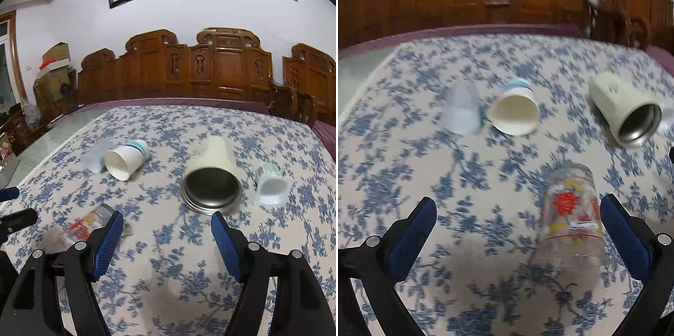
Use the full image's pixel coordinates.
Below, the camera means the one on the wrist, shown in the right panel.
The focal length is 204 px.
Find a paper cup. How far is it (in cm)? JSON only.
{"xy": [514, 111], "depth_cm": 29.7}
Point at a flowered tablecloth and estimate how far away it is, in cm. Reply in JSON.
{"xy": [386, 180], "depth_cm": 24.0}
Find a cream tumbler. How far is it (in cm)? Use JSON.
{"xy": [626, 110], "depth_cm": 26.1}
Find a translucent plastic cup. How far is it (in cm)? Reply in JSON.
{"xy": [461, 109], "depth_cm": 28.5}
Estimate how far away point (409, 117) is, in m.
0.331
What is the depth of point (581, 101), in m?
0.392
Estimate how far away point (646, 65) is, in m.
0.602
